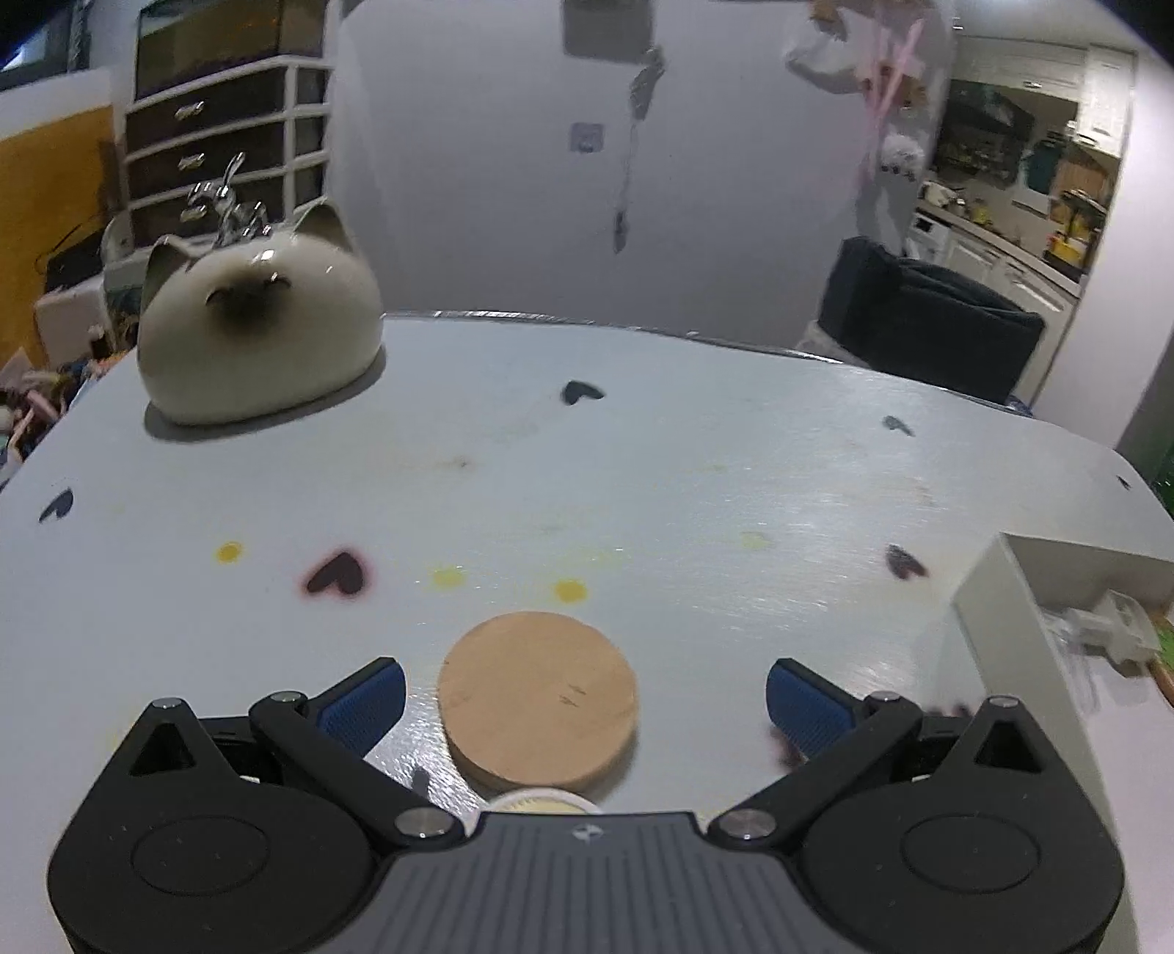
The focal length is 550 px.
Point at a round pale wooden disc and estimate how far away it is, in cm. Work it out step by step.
Position in the image: (538, 697)
Edges: (439, 714), (639, 705)
Size in the image = sqrt((639 - 439)^2 + (714 - 705)^2) = 200 px
True size ≈ 6.6 cm
Distance = focal length * true size / size in the image = 550 * 6.6 / 200 = 18.1 cm
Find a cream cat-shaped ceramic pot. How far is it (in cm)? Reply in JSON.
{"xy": [258, 330], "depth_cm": 25.4}
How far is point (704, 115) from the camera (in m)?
0.727
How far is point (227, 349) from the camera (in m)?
0.250
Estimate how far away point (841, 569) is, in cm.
25.8
